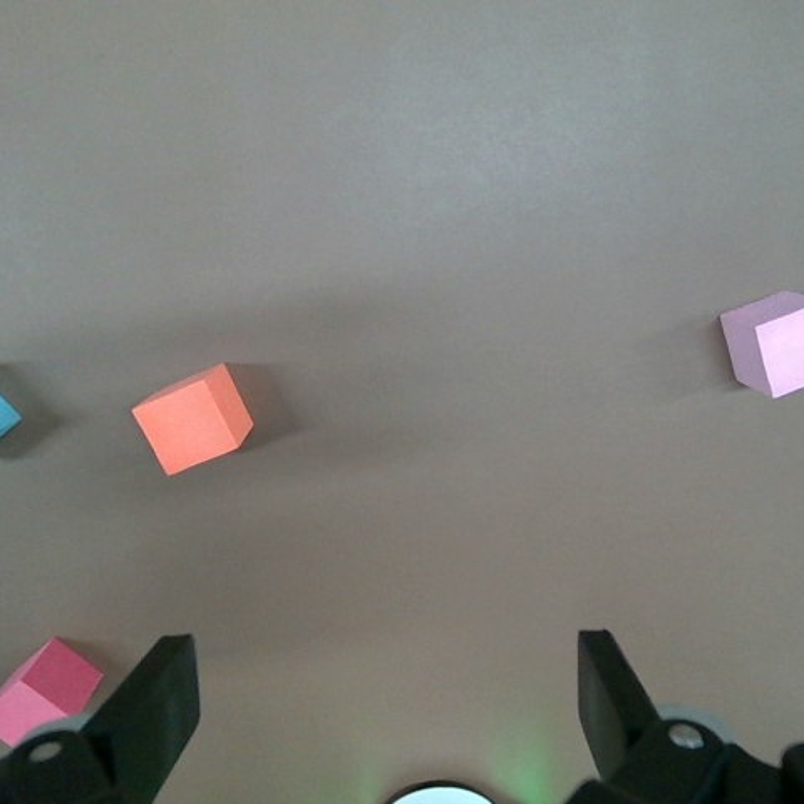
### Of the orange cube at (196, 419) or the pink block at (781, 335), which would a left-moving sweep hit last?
The orange cube

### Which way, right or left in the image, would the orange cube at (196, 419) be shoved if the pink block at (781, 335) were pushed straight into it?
Left

